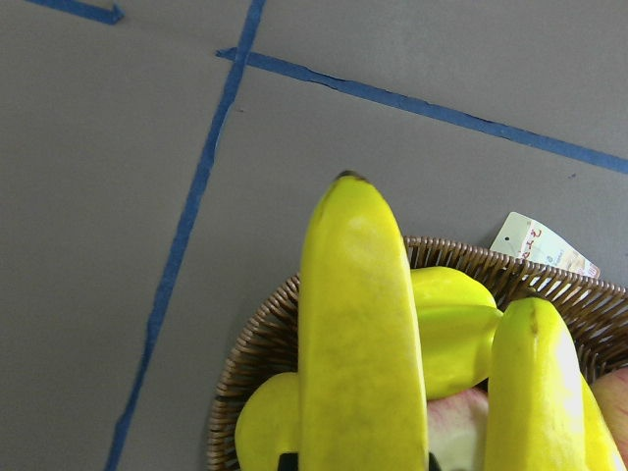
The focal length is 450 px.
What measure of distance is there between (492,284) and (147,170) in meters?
0.234

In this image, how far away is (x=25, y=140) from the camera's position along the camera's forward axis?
0.305 m

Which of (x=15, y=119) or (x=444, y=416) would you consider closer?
(x=444, y=416)

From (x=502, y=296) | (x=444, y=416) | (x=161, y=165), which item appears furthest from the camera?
(x=161, y=165)

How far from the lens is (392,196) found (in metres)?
0.308

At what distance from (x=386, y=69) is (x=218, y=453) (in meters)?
0.266

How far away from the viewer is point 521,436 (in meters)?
0.194

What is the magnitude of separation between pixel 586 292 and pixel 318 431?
220 millimetres

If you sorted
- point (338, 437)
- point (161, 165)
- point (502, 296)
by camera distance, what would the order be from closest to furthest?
point (338, 437) → point (502, 296) → point (161, 165)

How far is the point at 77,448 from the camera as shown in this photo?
0.941ft

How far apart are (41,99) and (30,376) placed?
18.4cm

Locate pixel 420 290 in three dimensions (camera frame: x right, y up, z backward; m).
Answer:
(0.056, -0.030, -0.240)

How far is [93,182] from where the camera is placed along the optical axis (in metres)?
0.304

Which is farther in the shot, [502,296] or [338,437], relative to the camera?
[502,296]

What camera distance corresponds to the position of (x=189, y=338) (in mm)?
295

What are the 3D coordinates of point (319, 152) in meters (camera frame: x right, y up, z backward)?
(0.003, 0.056, -0.310)

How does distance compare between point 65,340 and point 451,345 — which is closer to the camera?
point 451,345

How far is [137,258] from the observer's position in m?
0.300

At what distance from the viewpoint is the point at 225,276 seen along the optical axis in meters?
0.300

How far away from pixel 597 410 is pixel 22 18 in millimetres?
431

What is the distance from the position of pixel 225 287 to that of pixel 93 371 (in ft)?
0.326

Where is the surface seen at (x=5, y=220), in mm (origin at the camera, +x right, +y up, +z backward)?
(-205, 9, -300)

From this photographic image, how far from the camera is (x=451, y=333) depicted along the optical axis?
0.752ft
